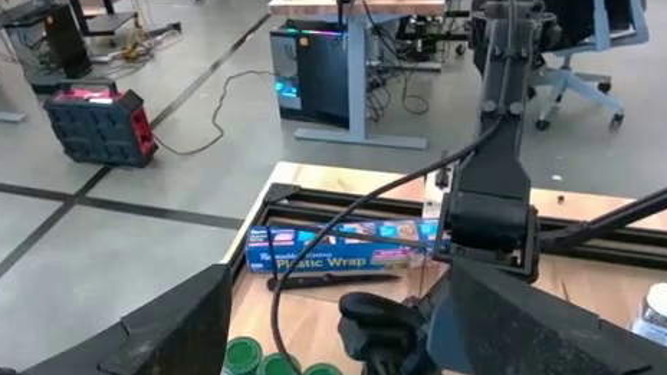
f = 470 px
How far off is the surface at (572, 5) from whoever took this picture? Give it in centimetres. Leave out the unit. 211.4
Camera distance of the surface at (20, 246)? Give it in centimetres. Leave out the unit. 200.9
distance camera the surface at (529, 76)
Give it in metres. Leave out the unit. 0.464
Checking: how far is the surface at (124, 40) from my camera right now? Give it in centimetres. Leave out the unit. 420.2
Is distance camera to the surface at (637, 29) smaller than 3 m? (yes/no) yes
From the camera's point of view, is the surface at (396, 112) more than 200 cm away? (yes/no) yes
